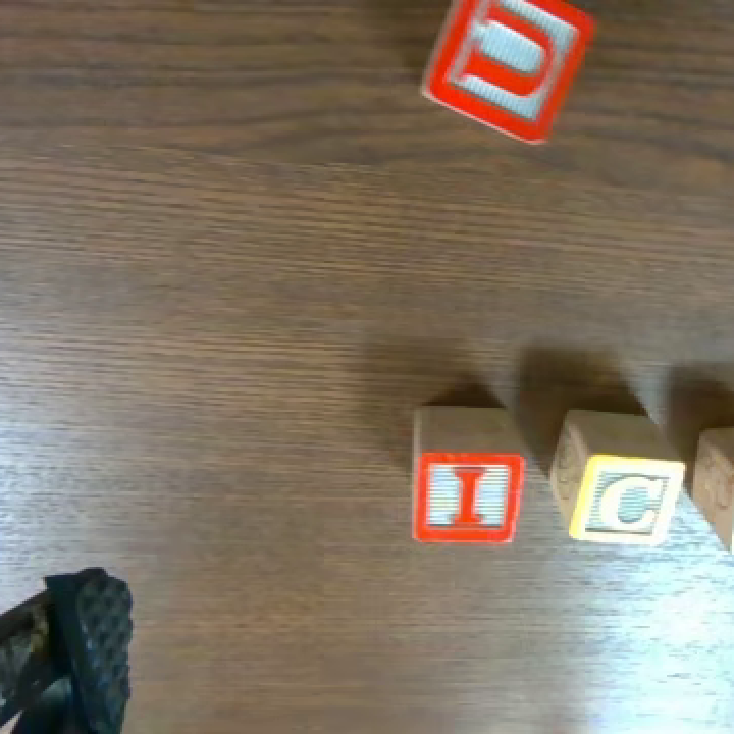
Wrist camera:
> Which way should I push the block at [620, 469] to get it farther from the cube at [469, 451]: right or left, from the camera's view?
Right.
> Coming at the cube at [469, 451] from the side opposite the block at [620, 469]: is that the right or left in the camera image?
Left.
